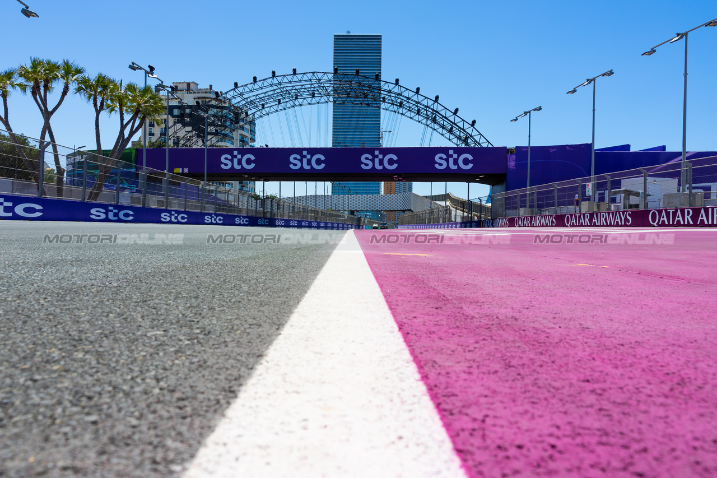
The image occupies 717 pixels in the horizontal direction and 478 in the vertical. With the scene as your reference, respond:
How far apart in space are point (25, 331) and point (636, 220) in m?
16.4

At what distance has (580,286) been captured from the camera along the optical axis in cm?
237

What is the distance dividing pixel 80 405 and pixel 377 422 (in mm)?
537

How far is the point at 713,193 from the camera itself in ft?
43.1

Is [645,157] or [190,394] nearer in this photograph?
[190,394]

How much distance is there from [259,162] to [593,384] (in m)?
40.9

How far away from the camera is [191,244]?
6051mm

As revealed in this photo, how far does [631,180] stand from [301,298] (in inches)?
669

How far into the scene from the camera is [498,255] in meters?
4.64

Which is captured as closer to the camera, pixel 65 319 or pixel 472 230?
pixel 65 319

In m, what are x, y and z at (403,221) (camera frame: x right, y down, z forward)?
(8.31, -3.20, 76.19)

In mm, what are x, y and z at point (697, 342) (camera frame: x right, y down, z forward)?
(985, 301, 1200)

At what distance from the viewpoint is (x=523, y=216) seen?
24797 millimetres

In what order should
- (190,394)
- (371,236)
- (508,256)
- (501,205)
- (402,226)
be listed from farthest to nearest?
(402,226) → (501,205) → (371,236) → (508,256) → (190,394)

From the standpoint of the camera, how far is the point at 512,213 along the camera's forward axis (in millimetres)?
27453

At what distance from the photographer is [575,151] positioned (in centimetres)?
3725

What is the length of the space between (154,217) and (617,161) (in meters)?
39.4

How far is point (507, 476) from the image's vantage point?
564mm

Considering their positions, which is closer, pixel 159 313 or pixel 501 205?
pixel 159 313

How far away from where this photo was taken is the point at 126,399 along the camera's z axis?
2.57 ft

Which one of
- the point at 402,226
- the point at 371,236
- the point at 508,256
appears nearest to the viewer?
the point at 508,256

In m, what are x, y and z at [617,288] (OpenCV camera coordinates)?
(1.43, 0.27, 2.28)

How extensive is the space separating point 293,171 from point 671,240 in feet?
116
